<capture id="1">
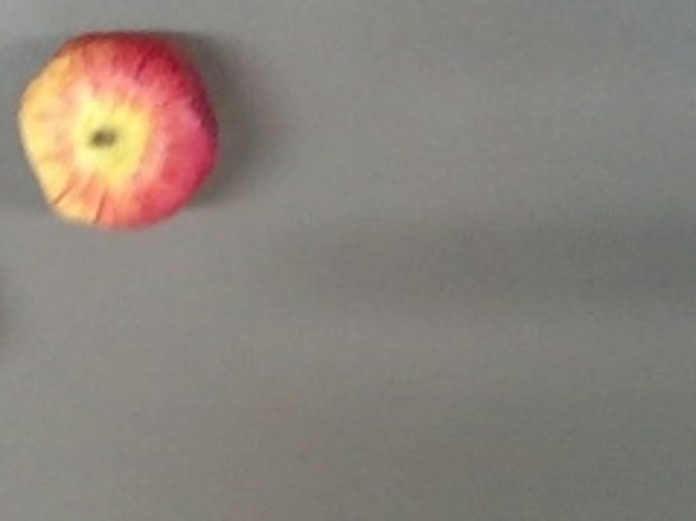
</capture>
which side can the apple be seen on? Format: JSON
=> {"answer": "left"}
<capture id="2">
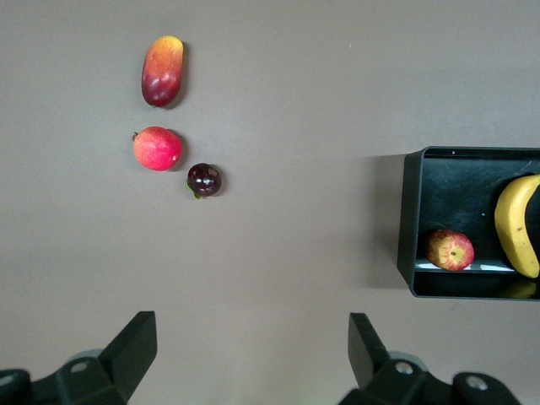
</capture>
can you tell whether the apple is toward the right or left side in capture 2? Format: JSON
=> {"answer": "right"}
